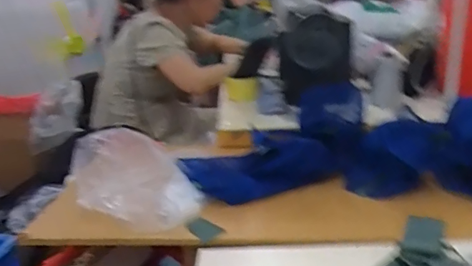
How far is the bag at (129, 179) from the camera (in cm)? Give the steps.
Edge pixels: (73, 152), (202, 207)
True size ~ 19.4 cm
Apparent size = sqrt((202 - 73)**2 + (207 - 152)**2) = 140 px
Focal length ~ 460 px
Distance from the camera = focal length * true size / apparent size = 460 * 19.4 / 140 = 63.7 cm
